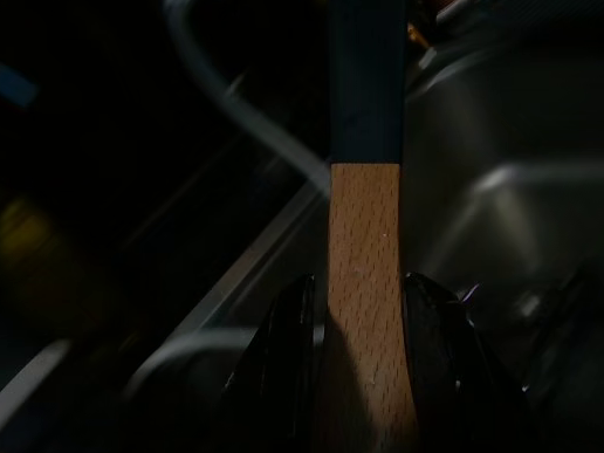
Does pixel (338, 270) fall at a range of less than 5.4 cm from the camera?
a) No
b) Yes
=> a)
